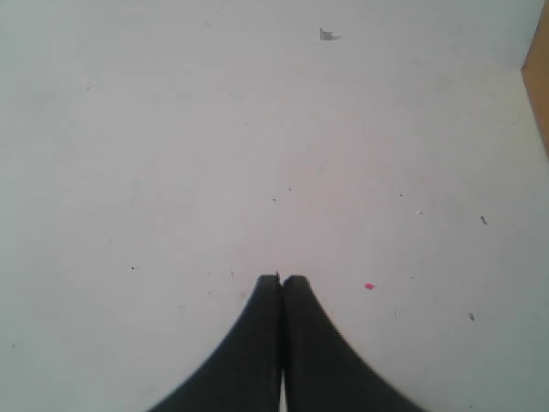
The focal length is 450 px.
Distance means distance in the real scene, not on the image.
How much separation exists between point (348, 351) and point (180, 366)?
153mm

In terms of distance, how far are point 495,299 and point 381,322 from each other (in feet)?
0.194

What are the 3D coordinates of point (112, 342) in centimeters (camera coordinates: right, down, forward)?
(-8.0, 6.7, 22.7)

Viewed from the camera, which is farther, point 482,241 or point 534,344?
point 482,241

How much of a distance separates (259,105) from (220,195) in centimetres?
10.0

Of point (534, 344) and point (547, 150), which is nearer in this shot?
point (534, 344)

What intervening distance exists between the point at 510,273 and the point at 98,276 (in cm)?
22.4

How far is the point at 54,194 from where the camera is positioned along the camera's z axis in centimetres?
30.7

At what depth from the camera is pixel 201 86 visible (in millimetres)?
380

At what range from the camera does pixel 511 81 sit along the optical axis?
13.76 inches

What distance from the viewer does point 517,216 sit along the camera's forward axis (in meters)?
0.264

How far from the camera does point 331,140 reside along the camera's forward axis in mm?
322

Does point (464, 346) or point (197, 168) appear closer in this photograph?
point (464, 346)

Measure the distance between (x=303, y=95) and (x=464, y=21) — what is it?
7.17 inches

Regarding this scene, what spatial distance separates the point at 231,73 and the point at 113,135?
0.116m

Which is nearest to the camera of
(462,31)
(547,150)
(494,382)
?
(494,382)

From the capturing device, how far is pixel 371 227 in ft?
0.871

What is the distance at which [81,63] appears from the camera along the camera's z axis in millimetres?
421

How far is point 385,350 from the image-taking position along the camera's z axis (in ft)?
0.700

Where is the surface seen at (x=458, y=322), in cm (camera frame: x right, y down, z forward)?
(8.9, 5.6, 22.1)

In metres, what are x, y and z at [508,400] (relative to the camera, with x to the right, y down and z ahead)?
(0.099, 0.082, 0.194)

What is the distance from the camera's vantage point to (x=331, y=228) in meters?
0.267

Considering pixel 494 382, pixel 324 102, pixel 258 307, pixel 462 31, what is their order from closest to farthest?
pixel 258 307 < pixel 494 382 < pixel 324 102 < pixel 462 31
